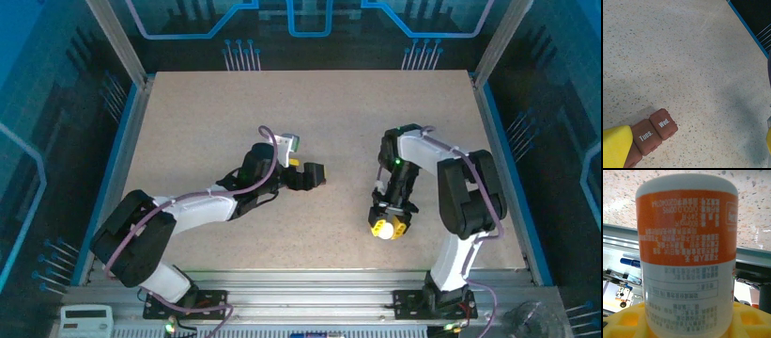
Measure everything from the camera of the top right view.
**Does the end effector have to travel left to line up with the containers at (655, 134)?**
yes

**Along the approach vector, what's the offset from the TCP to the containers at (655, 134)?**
The containers at (655, 134): 0.06 metres.

